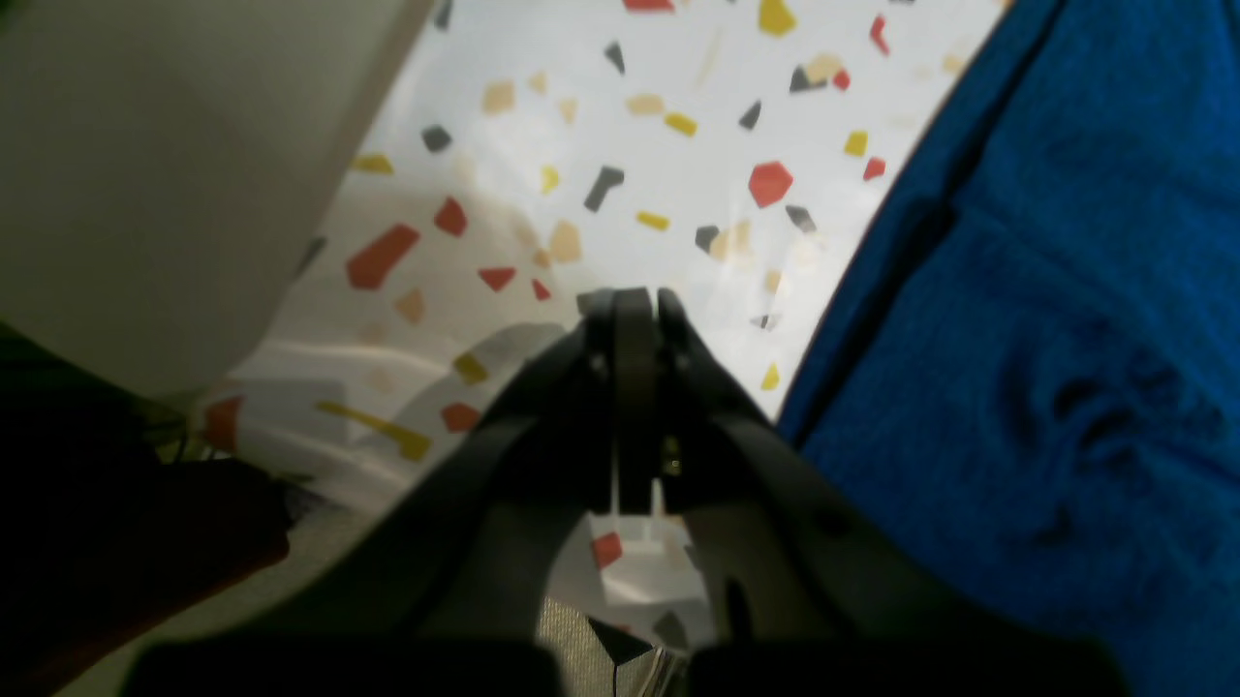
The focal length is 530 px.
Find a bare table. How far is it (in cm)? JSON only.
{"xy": [630, 127], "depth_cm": 15.5}
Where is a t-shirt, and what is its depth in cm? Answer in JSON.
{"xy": [1066, 387], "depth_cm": 15.9}
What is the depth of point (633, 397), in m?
0.096
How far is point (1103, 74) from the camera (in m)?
0.163
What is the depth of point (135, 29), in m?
0.145
